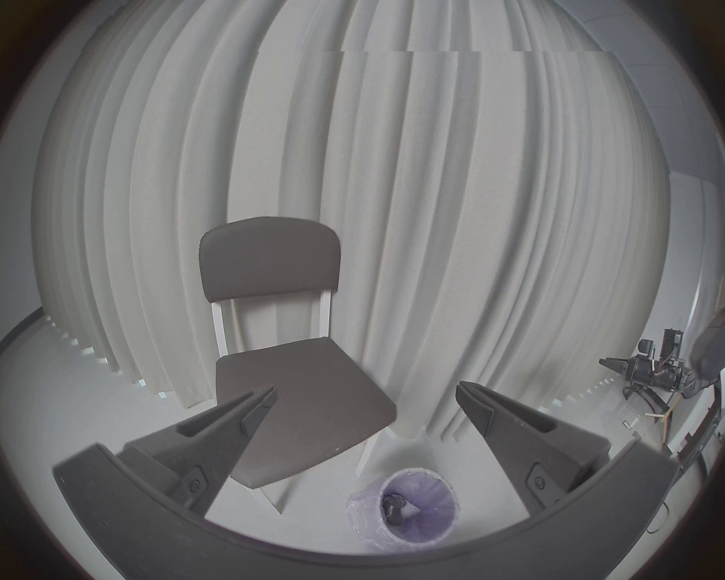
**Guess how far pixel (434, 332) is from the lens. (in centimetres)**
58.9 cm

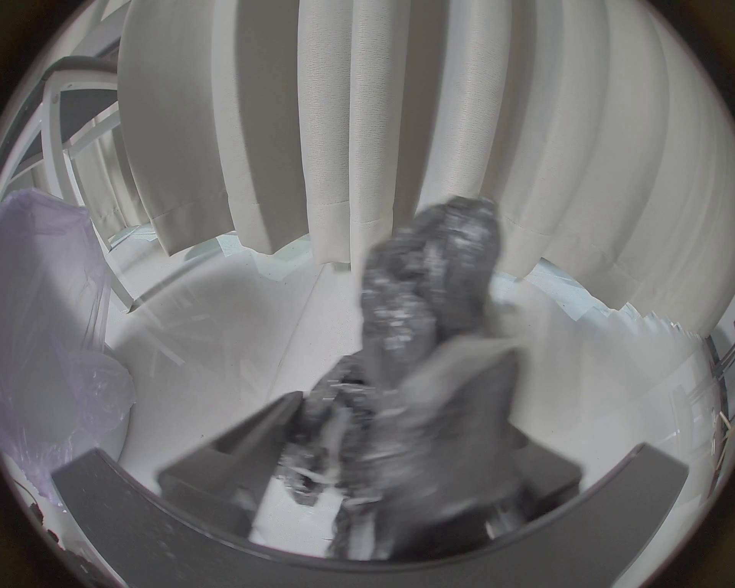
**Guess how far pixel (462, 126) is from the lens. (in centimetres)**
9.9 cm

